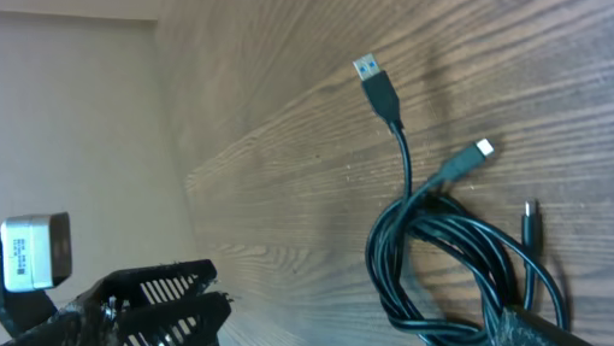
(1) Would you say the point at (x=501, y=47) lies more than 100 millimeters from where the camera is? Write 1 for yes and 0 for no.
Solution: 1
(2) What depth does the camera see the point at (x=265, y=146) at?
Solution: Around 502 millimeters.
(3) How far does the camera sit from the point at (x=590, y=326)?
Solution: Around 194 millimeters.
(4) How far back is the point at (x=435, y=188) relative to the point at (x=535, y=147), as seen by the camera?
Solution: Around 64 millimeters.
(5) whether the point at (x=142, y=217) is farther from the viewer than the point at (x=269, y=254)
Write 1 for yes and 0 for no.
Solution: 1
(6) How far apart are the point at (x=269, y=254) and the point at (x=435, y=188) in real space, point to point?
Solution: Around 339 millimeters.
